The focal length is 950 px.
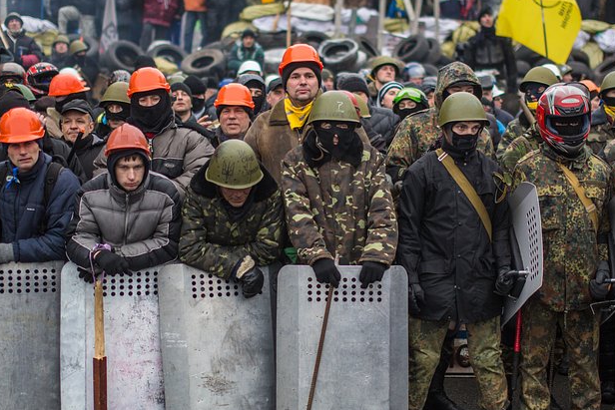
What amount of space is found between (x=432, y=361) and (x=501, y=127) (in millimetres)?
4688

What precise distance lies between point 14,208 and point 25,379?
3.46ft

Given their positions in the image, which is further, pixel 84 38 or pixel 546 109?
pixel 84 38

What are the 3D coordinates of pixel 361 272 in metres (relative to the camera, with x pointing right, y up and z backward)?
(0.31, -0.38, -5.38)

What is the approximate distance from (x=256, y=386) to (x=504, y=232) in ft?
5.92

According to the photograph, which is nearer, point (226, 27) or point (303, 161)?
point (303, 161)

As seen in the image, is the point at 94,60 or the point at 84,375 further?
the point at 94,60

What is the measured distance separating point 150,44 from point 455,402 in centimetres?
1448

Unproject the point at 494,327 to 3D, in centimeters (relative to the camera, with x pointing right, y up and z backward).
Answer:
(116, -76, -587)

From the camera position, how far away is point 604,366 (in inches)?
273

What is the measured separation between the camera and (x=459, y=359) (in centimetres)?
758

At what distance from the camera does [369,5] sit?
71.5ft

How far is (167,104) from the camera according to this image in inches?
277

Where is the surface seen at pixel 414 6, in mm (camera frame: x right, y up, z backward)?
(2486, 4602, -21834)

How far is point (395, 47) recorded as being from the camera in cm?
1958

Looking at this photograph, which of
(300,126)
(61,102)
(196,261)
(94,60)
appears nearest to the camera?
(196,261)

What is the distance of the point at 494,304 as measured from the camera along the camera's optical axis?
19.1 ft

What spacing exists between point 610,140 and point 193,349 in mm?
4439

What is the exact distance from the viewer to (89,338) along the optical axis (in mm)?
5562

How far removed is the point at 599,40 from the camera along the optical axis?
64.5 ft

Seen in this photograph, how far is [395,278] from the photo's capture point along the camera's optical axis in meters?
5.48

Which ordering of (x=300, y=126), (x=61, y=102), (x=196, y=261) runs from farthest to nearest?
(x=61, y=102) → (x=300, y=126) → (x=196, y=261)

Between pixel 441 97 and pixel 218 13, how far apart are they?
1421cm
